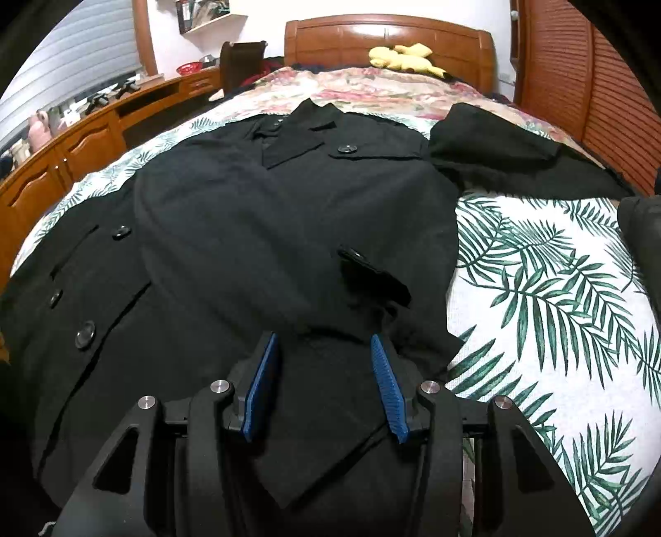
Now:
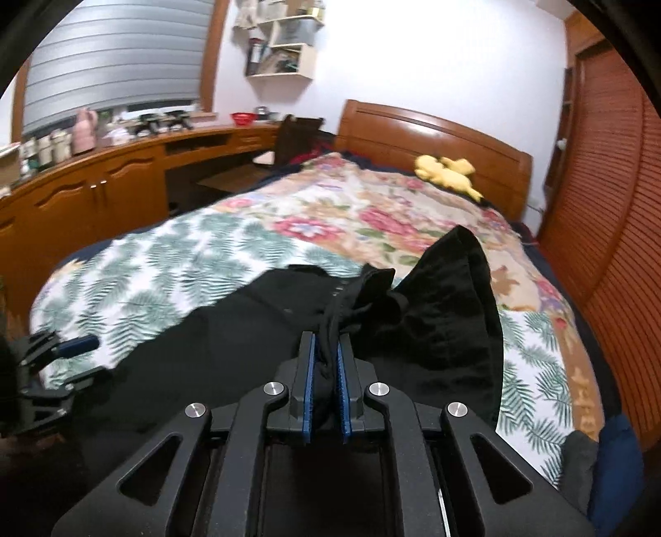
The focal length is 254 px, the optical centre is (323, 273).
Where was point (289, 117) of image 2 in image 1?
[227, 44]
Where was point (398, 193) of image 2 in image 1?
[356, 81]
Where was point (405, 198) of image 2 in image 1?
[364, 83]
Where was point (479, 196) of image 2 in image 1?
[442, 72]
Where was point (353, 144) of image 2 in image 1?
[302, 58]
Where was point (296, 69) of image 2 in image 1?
[228, 11]
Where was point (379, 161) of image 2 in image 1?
[331, 64]
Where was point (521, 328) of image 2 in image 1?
hidden
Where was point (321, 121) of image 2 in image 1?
[263, 44]
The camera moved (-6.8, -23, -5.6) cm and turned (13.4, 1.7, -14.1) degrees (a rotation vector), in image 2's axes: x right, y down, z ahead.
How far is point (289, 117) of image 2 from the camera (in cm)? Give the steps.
Match in image 1: (227, 44)
Lens distortion: too large to triangulate
Depth by eye: about 111.0 cm
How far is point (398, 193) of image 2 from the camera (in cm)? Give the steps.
Match in image 1: (356, 81)
Lens distortion: too large to triangulate
Depth by eye: about 130.1 cm
